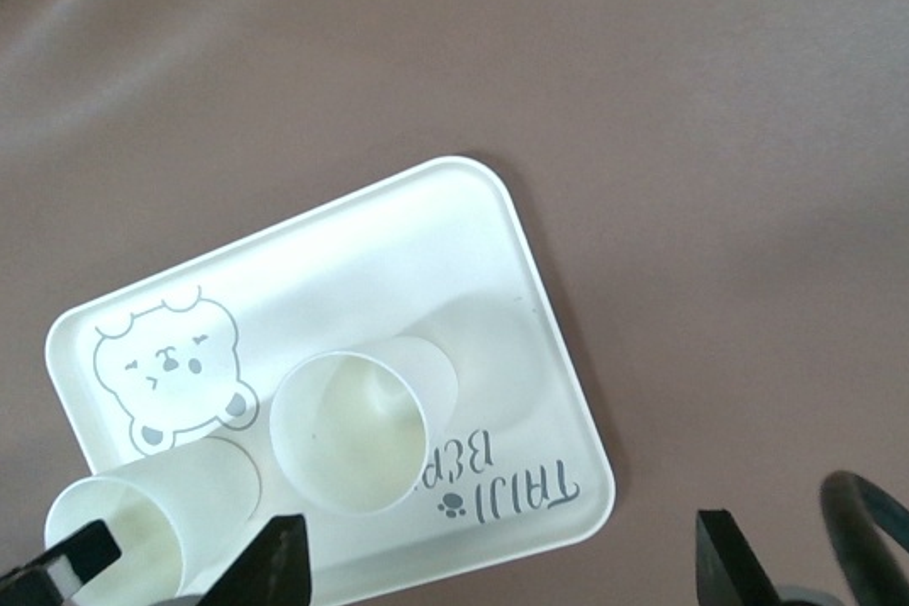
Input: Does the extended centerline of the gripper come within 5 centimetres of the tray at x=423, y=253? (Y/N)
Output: N
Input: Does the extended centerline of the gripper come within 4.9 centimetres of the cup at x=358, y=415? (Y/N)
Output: N
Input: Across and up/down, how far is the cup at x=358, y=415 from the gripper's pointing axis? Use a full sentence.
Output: Aligning the claw with the cup at x=358, y=415 in the end effector's frame takes 0.091 metres left and 0.037 metres down.
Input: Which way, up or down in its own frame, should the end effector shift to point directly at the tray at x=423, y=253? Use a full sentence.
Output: In the gripper's frame, pointing straight at the tray at x=423, y=253 requires the gripper to move up.
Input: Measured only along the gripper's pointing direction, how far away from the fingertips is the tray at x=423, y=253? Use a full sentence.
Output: Along where the gripper points, the separation between its tips and the tray at x=423, y=253 is 0.207 metres.
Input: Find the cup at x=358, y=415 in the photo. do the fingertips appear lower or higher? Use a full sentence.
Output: The fingertips are lower in the photo.
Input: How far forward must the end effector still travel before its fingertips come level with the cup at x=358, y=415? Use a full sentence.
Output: Depth-wise, along the approach, the cup at x=358, y=415 lies in front of the fingers by 0.200 metres.
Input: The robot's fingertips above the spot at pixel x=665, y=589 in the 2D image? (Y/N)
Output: Y.
